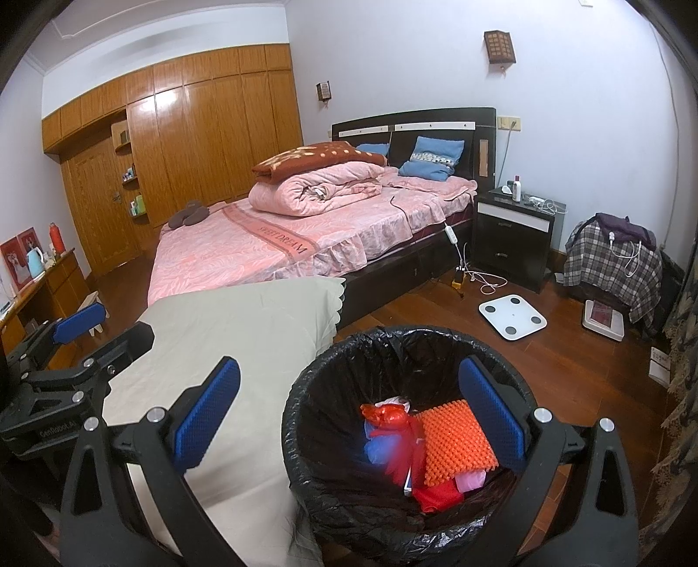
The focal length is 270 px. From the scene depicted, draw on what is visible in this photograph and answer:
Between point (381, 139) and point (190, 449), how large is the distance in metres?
2.528

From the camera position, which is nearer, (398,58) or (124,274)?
(398,58)

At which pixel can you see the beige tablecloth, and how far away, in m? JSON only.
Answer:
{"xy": [244, 331], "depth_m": 0.514}

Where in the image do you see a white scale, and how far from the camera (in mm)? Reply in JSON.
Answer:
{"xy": [513, 316], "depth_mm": 1111}

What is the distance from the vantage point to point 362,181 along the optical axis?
149.3 centimetres

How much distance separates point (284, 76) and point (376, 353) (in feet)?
12.752

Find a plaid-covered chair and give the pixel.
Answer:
[610, 261]

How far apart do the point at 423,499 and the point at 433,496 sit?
0.049 feet

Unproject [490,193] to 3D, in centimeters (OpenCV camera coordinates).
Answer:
(83.4, -54.8, 136.3)

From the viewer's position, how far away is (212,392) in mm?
87

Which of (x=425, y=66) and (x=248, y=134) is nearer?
(x=425, y=66)

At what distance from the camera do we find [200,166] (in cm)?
268.2

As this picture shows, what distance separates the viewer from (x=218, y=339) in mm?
497

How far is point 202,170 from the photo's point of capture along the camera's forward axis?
107.00 inches

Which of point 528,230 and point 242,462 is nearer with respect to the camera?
point 242,462

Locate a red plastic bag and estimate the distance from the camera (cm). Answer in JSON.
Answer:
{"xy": [383, 413], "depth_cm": 40.7}

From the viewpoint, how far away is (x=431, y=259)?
145.3cm

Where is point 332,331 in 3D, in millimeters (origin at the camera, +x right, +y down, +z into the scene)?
(-37, 94, 555)

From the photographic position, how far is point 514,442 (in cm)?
6.6

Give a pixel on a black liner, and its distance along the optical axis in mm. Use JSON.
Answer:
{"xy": [306, 384], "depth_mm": 341}

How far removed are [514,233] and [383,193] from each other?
31.82 inches

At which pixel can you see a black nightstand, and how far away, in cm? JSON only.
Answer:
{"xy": [514, 235], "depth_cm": 124.0}

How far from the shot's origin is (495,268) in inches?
56.53
